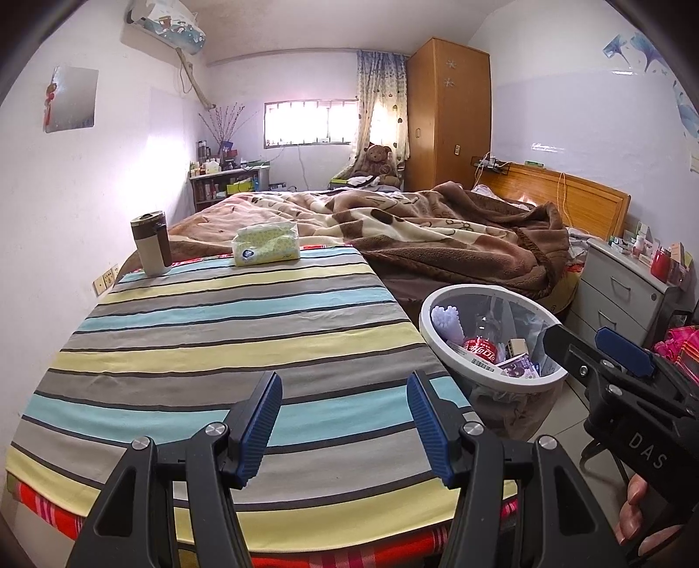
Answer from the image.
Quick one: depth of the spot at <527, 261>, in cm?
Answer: About 72.3cm
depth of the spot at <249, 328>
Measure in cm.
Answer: About 33.2cm
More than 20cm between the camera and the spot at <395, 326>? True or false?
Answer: True
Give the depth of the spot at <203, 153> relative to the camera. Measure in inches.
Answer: About 82.0in
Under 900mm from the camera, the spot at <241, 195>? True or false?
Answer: False
